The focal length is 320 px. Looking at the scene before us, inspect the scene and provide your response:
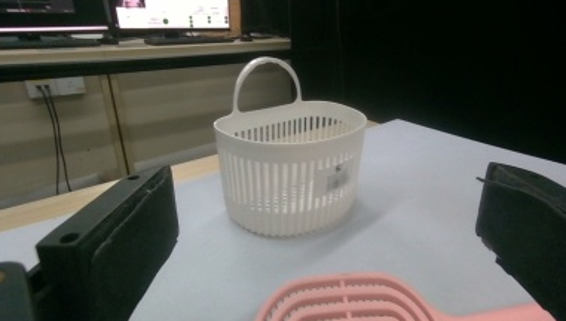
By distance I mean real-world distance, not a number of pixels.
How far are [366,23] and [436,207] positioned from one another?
1356 mm

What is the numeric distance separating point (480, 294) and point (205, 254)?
229 millimetres

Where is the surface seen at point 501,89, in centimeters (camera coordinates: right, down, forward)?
(69.7, -22.6, 99.5)

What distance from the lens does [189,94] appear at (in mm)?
1537

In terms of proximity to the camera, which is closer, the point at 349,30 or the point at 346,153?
the point at 346,153

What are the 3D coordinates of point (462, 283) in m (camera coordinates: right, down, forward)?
(0.147, 0.100, 0.258)

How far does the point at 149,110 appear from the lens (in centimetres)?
145.0

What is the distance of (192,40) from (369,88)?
3.015 feet

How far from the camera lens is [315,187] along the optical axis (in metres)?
0.29

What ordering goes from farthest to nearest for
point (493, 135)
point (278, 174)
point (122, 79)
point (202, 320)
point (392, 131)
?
point (122, 79), point (493, 135), point (392, 131), point (278, 174), point (202, 320)

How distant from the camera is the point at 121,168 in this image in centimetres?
144.5

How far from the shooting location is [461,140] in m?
0.56

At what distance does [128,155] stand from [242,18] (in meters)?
1.25

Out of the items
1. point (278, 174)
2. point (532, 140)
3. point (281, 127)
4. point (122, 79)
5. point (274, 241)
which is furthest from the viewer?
point (122, 79)

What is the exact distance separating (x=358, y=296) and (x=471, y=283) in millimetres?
123

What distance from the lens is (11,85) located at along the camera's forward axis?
43.83 inches

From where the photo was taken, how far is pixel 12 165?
1.19 meters

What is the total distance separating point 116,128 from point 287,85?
93.9 centimetres

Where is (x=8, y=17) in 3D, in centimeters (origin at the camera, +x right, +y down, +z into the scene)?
(-111.1, -58.1, 133.3)

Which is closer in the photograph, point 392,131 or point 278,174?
point 278,174

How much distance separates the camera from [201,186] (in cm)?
40.3

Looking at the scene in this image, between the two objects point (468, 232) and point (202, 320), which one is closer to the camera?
point (202, 320)

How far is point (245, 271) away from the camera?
0.897ft
